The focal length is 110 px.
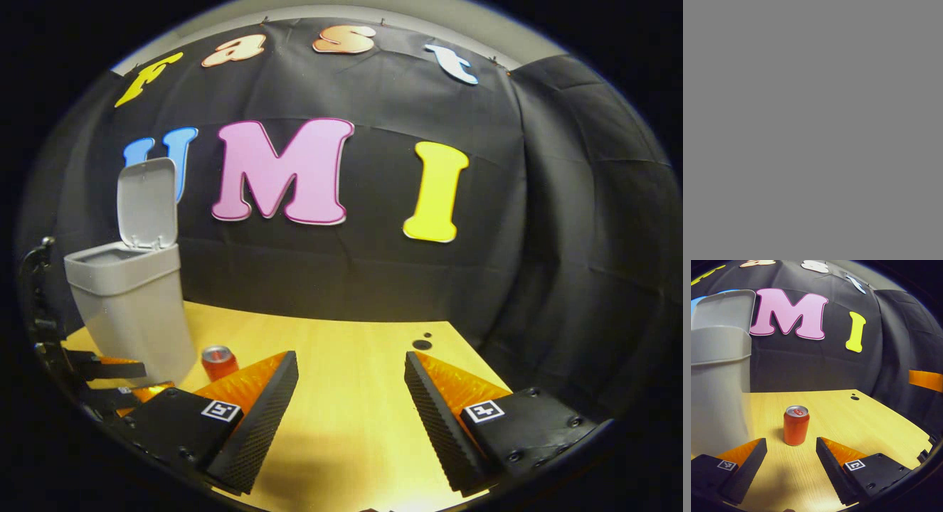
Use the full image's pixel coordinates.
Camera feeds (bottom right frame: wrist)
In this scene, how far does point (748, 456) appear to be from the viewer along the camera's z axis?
7.4 cm

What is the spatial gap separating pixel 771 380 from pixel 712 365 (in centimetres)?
48.3

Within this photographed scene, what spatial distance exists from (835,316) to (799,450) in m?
0.671

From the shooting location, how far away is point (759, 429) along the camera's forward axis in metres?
0.296

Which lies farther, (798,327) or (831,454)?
(798,327)

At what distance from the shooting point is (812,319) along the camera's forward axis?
45.0 centimetres

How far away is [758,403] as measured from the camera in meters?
0.448

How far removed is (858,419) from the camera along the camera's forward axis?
1.482 ft

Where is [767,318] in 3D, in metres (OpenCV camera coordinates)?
(-0.195, -0.343, 0.368)

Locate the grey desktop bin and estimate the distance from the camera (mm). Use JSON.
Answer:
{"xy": [697, 389], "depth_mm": 69}

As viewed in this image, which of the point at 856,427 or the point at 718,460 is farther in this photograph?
the point at 856,427

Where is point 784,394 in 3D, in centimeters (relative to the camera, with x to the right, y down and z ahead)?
(-17.5, 5.3, 58.2)

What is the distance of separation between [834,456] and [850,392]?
706 mm

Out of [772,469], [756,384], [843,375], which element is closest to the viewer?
[772,469]

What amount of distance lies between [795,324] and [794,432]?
0.493m

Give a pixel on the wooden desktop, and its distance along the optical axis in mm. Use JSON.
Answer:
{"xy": [855, 424], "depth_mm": 413}

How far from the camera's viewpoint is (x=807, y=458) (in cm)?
22.9

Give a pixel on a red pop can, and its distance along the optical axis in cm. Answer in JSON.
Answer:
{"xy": [796, 425], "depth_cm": 24.0}

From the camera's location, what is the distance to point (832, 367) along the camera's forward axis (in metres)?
0.635

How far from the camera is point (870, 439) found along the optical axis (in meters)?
0.328
